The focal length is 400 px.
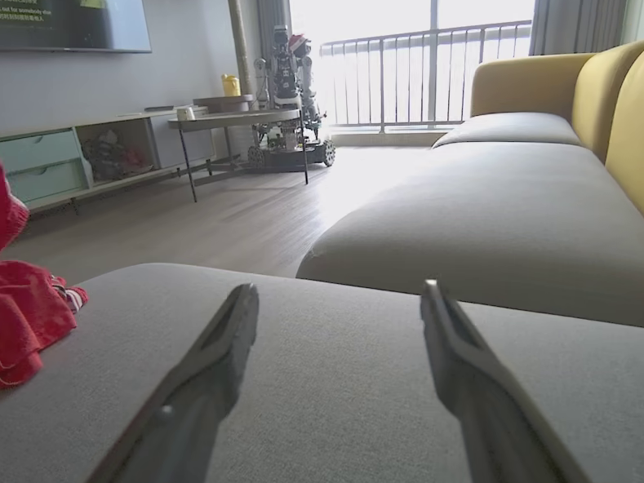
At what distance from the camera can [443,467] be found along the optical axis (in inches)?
8.49

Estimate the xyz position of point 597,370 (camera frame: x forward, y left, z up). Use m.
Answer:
(0.281, -0.201, -0.094)

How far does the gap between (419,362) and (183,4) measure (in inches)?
140.09

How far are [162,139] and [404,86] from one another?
231.4cm

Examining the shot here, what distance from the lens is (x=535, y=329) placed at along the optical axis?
0.343m

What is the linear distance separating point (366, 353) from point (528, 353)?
127 mm

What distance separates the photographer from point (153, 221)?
6.958 ft

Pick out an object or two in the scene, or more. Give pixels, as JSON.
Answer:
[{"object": "big window", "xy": [414, 16]}]

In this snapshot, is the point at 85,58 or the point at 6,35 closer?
the point at 6,35

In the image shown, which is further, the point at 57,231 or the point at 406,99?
the point at 406,99

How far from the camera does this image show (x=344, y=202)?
86.46 inches

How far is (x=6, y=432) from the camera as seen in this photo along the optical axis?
0.917 ft

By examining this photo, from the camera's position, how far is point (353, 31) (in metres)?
3.878

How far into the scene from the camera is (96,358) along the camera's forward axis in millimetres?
352

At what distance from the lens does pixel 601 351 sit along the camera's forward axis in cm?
30.5

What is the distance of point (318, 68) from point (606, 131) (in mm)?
3188

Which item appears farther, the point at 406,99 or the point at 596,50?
the point at 406,99

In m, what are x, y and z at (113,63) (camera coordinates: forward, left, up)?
(2.654, 1.342, 1.150)
